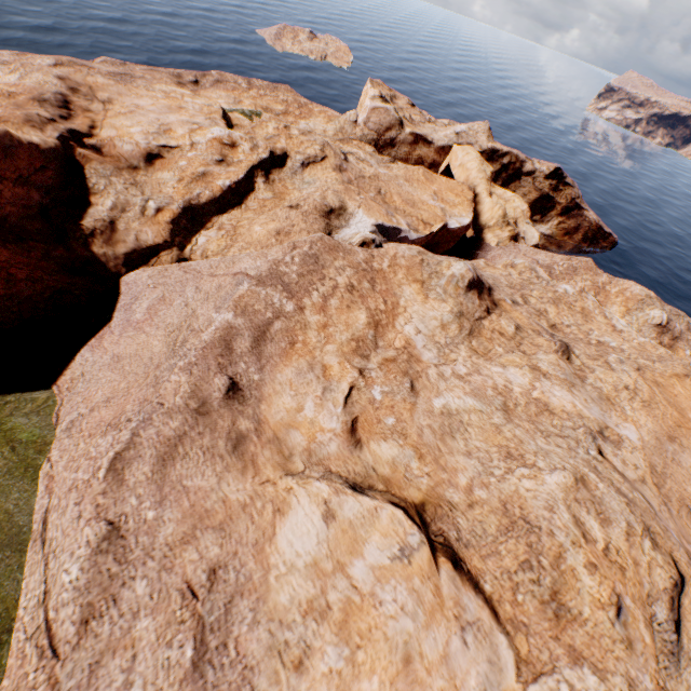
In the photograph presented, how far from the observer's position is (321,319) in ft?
68.6

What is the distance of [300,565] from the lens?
481 inches

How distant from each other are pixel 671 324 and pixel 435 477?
37645 mm

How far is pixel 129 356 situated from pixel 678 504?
3075cm

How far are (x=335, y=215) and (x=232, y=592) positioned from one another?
84.5 feet

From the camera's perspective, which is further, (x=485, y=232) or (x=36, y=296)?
(x=485, y=232)

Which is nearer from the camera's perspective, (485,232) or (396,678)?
(396,678)

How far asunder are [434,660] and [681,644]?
447 inches

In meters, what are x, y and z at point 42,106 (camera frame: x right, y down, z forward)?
(-22.79, -18.00, 26.00)

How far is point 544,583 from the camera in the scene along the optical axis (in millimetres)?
13398

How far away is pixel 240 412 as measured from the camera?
16141 millimetres

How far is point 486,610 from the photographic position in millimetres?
13219

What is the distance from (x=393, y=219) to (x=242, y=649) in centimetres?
3069

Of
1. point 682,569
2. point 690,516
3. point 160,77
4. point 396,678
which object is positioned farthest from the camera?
point 160,77

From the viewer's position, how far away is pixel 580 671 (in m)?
12.1

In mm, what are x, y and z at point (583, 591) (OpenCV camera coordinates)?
(9249, 9542, 13422)

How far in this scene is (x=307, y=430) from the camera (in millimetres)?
16766

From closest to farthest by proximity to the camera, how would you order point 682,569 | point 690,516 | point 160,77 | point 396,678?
point 396,678 < point 682,569 < point 690,516 < point 160,77

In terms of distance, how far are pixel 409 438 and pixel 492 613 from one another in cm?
762

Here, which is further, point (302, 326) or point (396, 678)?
point (302, 326)

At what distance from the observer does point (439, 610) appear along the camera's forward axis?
1256cm

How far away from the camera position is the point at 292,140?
119 feet

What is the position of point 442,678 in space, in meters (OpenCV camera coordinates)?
(3.19, 10.99, 11.40)
